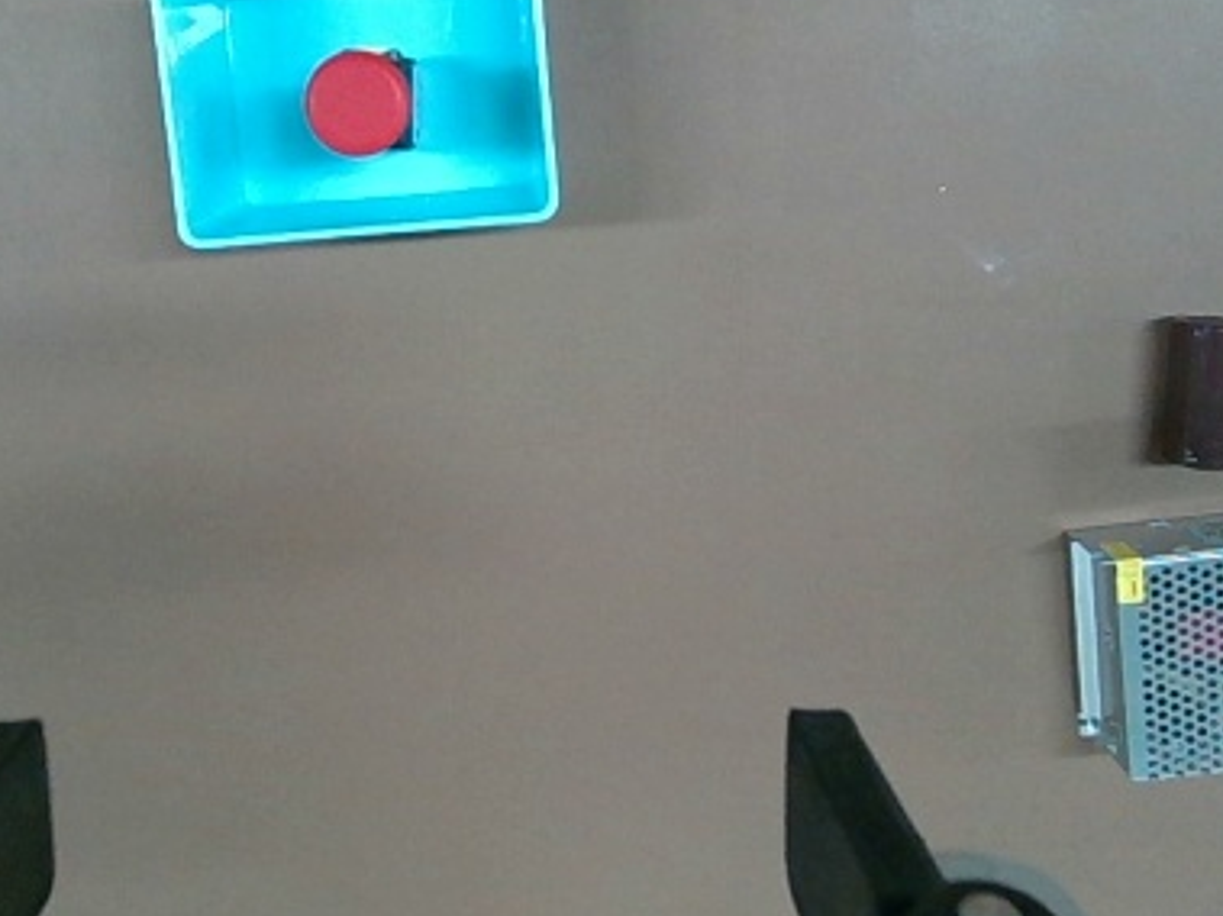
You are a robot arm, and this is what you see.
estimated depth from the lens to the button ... 18 in
